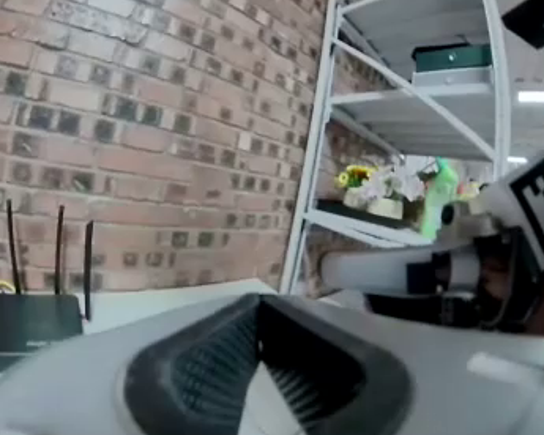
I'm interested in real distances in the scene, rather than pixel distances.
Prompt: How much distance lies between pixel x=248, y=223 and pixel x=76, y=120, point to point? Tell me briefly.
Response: The distance separating pixel x=248, y=223 and pixel x=76, y=120 is roughly 0.56 m.

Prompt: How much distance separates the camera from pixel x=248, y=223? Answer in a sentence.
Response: From where the picture was taken, pixel x=248, y=223 is about 0.76 m away.

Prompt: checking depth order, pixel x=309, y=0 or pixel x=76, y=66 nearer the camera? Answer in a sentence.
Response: Comparing pixel x=309, y=0 with pixel x=76, y=66, the nearer to the camera is pixel x=76, y=66.

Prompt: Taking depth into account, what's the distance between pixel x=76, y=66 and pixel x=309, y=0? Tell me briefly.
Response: Between pixel x=76, y=66 and pixel x=309, y=0, the distance is 0.86 m.

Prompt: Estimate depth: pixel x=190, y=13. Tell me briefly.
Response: Measured from the camera, pixel x=190, y=13 is 0.46 m away.

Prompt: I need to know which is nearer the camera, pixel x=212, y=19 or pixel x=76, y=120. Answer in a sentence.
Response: Looking at pixel x=212, y=19 and pixel x=76, y=120, what sits nearer the lens is pixel x=76, y=120.

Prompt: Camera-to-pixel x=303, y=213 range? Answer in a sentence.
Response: The estimated depth of pixel x=303, y=213 from the camera is 0.83 m.

